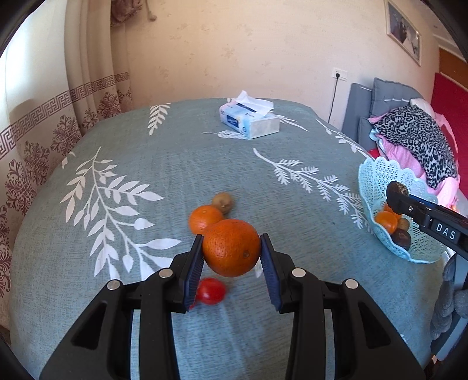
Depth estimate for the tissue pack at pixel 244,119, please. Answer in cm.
35 cm.
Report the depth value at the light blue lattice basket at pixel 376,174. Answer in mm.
250 mm.
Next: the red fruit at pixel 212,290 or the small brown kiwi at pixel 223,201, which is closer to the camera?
The red fruit.
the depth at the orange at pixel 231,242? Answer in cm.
10 cm.
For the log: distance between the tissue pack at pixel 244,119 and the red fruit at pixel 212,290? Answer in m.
0.32 m.
